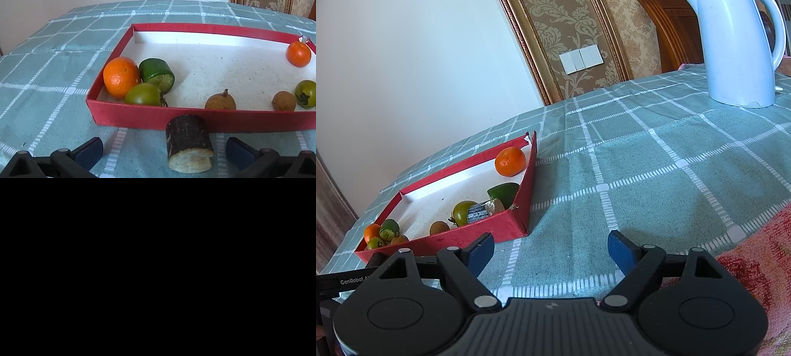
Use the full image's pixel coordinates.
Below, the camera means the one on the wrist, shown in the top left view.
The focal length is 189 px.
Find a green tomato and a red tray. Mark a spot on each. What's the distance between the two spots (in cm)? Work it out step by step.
Green tomato: pixel (143, 94), depth ≈ 16.0 cm
Red tray: pixel (223, 121), depth ≈ 14.9 cm
Offset in the image plane ≈ 7.0 cm
Depth offset = 16.0 - 14.9 = 1.1 cm
Distance = √(offset in the image plane² + depth offset²) = √(7.0² + 1.1²) = 7.1 cm
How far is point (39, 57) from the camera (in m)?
0.299
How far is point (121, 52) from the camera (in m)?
0.243
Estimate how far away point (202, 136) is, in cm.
12.8
